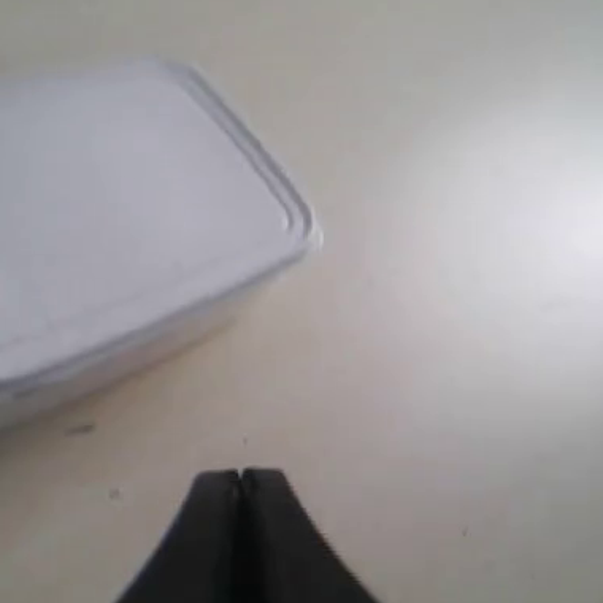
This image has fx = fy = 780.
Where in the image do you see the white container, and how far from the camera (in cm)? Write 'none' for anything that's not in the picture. (54, 229), 31 cm
